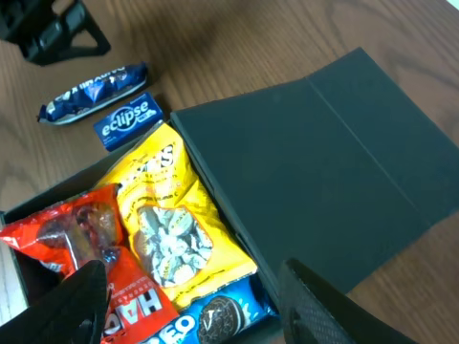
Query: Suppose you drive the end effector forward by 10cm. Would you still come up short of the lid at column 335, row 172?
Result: Yes.
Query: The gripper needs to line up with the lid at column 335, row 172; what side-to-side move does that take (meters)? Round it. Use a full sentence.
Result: Laterally, the lid at column 335, row 172 lies away from the gripper tips by 0.14m to the right.
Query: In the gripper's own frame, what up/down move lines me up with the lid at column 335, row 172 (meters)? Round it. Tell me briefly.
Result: Move the gripper 0.06m down.
